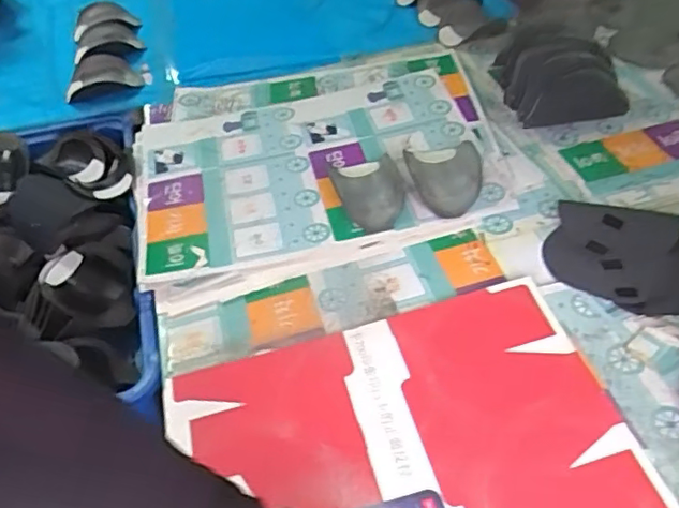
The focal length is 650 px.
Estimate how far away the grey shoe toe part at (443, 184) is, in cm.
95.3
